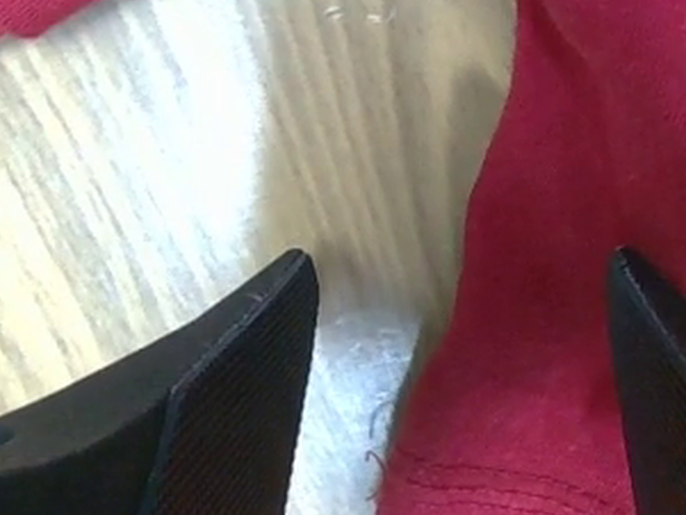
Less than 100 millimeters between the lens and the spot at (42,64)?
no

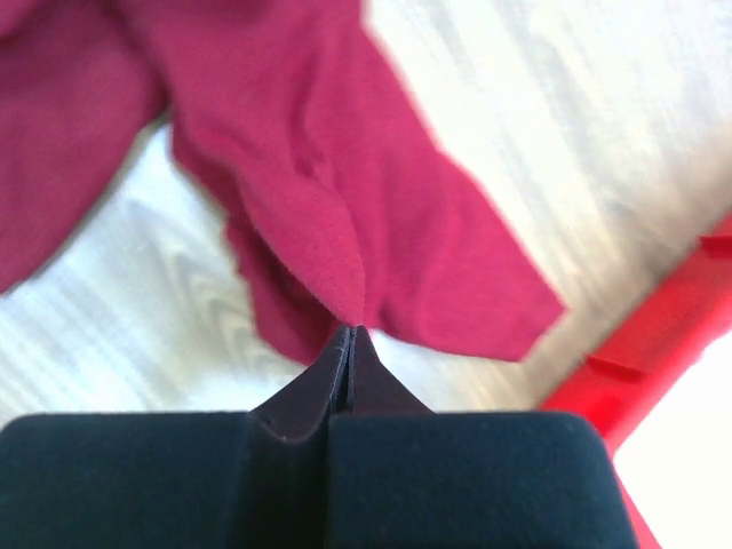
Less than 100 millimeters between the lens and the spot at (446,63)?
no

